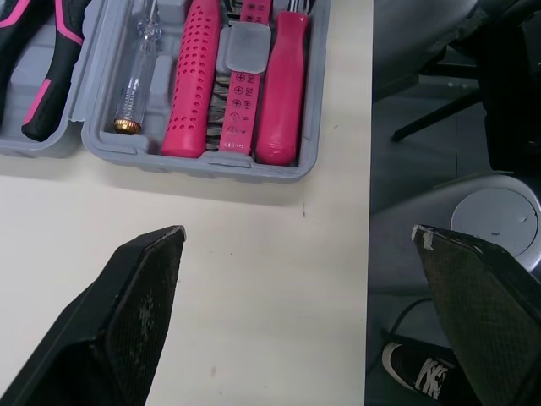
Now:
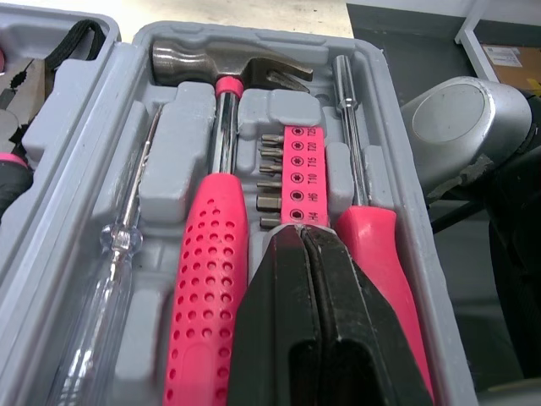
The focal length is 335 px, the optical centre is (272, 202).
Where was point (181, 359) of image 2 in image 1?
[180, 83]
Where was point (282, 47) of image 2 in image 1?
out of view
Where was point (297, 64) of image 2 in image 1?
out of view
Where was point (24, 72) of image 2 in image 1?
out of view
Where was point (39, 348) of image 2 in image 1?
[114, 73]
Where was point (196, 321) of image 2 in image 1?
[187, 66]
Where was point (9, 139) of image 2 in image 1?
out of view
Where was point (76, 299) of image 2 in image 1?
[128, 56]
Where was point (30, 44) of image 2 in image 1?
out of view
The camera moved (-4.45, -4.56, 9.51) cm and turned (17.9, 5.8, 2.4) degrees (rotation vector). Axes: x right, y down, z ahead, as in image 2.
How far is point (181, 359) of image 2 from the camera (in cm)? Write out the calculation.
Match in image 1: (180, 83)
Lens distortion: small
Without the rotation = (180, 83) rotated by (-17.9, -5.8, -2.4) degrees = (146, 195)
Shift in y = 195 − 359 = -164 px
Pixels from centre = 195 − 202 = -7 px
Depth = (focal length × move down − pixels from centre × move ahead) / shift = (335 × (-4.56) − (-7) × 9.51) / (-164) = (-1527.6 − (-66.57)) / (-164) = -1461.03 / (-164) = 8.9 cm
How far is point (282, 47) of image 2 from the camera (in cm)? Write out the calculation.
Match in image 1: out of view, so can't triangulate
Estimated depth ≈ 16.2 cm
